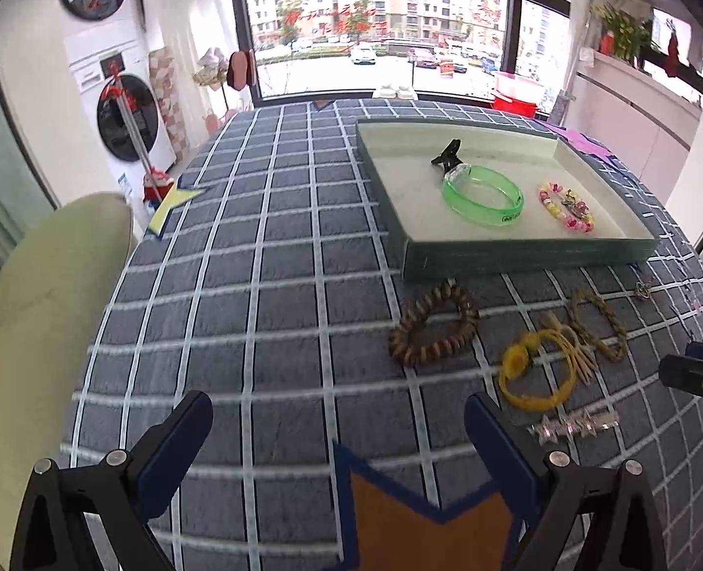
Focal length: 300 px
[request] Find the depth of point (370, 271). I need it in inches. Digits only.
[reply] 7.8
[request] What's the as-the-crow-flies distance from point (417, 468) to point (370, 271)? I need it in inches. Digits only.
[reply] 4.8
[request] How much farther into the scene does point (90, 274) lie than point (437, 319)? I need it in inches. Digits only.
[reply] 6.6
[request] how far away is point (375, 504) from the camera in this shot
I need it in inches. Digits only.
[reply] 4.3
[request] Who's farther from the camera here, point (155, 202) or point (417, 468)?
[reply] point (155, 202)
